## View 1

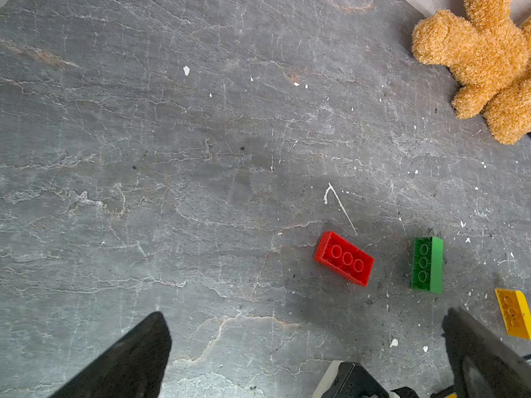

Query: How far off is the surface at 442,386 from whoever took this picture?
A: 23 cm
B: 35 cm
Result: B
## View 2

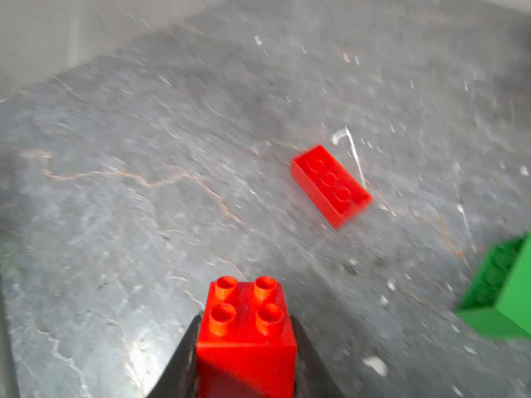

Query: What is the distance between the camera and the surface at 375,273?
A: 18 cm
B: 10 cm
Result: A
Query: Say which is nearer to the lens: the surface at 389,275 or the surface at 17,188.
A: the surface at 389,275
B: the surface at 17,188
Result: A
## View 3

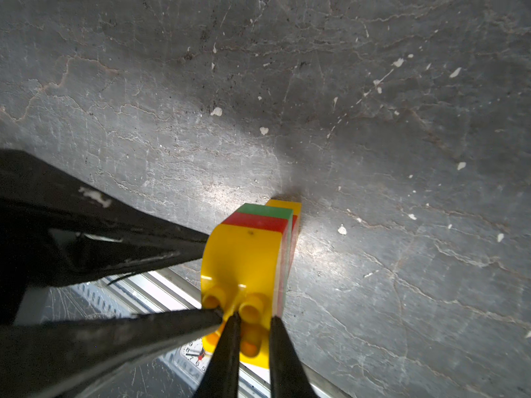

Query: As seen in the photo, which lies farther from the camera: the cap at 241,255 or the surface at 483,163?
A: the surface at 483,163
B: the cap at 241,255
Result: A
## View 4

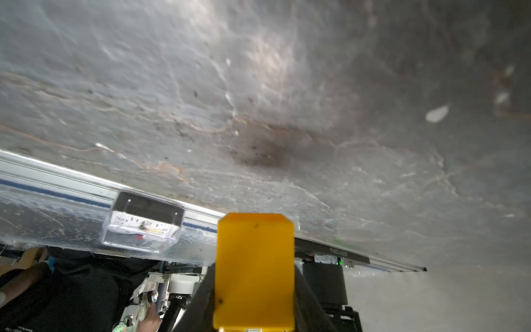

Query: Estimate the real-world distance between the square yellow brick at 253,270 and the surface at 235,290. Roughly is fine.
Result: 1 cm.
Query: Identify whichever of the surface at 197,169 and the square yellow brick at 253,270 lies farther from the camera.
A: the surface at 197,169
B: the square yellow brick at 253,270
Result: A
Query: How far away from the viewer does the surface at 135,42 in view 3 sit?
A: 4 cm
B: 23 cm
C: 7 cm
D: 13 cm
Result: B
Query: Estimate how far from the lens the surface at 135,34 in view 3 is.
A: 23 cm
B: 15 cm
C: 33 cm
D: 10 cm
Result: A
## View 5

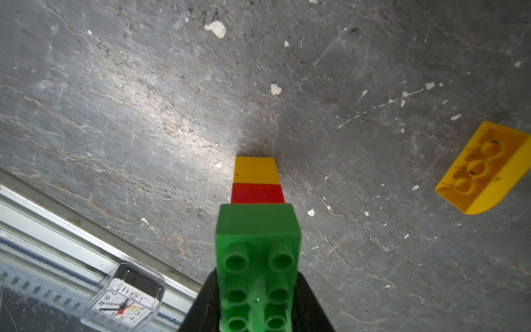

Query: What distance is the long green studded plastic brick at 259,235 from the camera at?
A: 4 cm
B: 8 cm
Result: B
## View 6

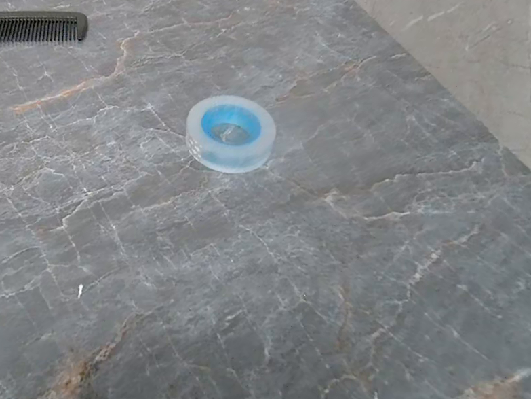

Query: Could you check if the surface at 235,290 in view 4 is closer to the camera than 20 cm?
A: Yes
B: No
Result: A
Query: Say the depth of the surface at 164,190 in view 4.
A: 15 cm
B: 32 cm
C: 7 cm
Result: A
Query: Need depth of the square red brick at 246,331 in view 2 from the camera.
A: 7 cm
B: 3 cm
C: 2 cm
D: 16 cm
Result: A
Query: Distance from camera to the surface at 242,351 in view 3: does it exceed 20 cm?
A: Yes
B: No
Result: B
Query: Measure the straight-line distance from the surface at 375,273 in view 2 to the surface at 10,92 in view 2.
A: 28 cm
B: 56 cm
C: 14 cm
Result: B
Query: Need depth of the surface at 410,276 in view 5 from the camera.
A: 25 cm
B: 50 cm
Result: A
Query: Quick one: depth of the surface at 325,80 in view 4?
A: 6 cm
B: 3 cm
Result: A
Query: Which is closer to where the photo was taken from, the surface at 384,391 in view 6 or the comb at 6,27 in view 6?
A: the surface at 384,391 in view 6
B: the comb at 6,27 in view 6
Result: A
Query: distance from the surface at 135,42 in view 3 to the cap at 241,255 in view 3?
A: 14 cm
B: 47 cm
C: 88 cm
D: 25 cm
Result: D
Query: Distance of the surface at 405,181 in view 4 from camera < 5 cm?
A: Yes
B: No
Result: B
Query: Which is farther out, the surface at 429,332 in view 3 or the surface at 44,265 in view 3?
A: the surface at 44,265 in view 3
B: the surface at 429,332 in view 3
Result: B
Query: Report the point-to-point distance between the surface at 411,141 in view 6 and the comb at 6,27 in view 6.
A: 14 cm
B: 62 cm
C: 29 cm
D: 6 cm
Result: C
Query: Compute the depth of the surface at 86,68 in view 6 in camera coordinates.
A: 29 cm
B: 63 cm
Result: A
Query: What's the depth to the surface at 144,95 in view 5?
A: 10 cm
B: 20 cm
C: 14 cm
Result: C
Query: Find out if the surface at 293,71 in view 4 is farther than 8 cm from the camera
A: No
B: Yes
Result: A
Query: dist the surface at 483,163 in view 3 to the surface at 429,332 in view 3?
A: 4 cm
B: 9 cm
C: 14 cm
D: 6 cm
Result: C
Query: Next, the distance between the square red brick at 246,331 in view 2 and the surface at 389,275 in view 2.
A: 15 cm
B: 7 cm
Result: A
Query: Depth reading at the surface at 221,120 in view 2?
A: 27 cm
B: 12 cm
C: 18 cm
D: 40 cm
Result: A
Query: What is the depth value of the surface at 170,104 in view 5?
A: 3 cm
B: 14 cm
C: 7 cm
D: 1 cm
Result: B
